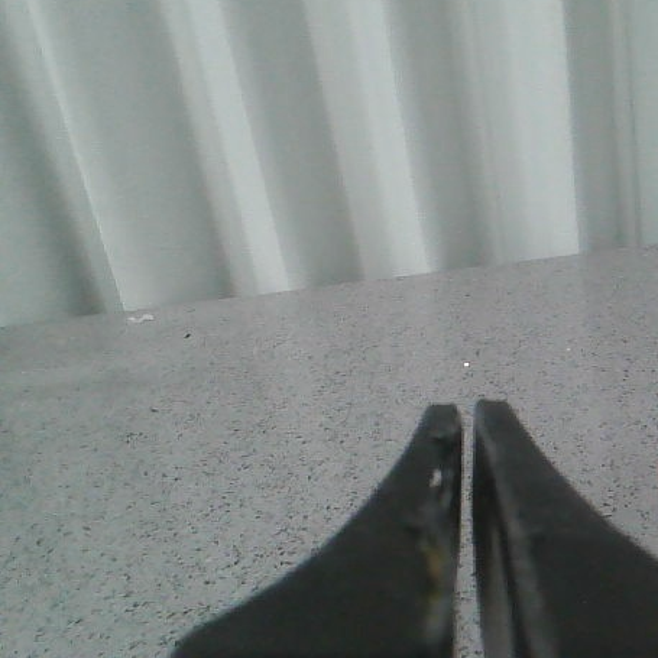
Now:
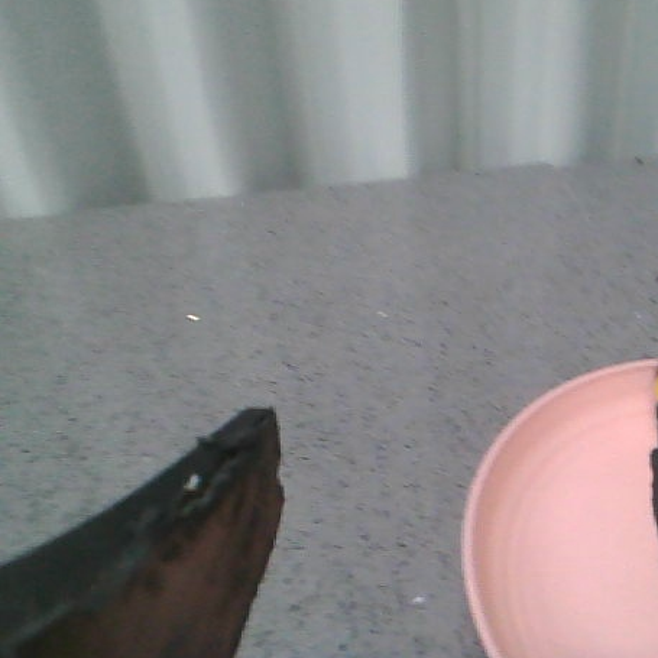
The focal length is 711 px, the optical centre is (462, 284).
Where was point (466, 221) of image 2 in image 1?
[637, 283]
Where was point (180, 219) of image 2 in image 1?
[393, 289]
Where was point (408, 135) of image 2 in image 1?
[582, 216]
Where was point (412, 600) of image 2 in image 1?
hidden
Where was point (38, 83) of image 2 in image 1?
[295, 186]
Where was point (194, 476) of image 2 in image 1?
on the gripper
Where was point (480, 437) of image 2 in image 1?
out of view
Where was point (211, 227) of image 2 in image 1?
[419, 294]
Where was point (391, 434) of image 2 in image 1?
[587, 430]
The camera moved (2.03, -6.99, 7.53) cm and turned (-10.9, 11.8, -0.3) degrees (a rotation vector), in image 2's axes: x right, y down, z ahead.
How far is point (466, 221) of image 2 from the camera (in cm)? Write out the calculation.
Same point in image 1: (637, 283)
Lens distortion: small
Corrected for the turn = (637, 283) rotated by (10.9, -11.8, 0.3) degrees = (489, 148)
Shift in y = 148 - 221 = -73 px
Pixels from centre = 148 - 284 = -136 px
Depth = (focal length * move down - pixels from centre * move ahead) / shift = (711 * (-6.99) - (-136) * 7.53) / (-73) = (-4969.89 - (-1024.08)) / (-73) = -3945.81 / (-73) = 54.1 cm
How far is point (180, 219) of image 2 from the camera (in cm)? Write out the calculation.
Same point in image 1: (393, 289)
Lens distortion: small
Corrected for the turn = (393, 289) rotated by (10.9, -11.8, 0.3) degrees = (237, 148)
Shift in y = 148 - 219 = -71 px
Pixels from centre = 148 - 284 = -136 px
Depth = (focal length * move down - pixels from centre * move ahead) / shift = (711 * (-6.99) - (-136) * 7.53) / (-71) = (-4969.89 - (-1024.08)) / (-71) = -3945.81 / (-71) = 55.6 cm
